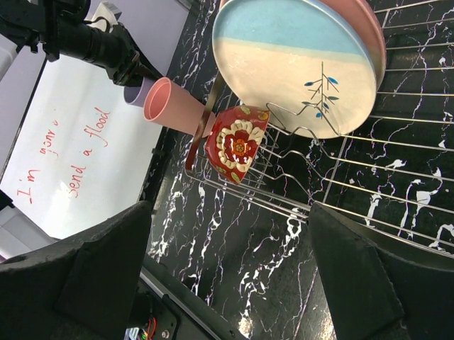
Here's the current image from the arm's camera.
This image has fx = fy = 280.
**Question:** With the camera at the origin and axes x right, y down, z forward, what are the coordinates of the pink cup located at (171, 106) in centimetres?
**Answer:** (-10.3, -11.7, 48.8)

